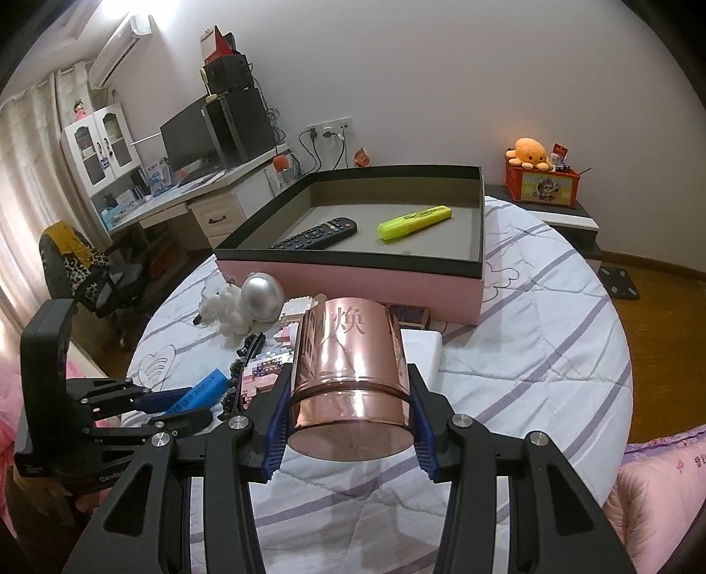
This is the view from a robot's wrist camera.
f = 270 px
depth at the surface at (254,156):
1091 millimeters
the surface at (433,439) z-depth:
69 millimeters
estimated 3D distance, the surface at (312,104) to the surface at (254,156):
390 millimeters
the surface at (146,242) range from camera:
1773 millimeters
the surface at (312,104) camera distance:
1076 millimeters
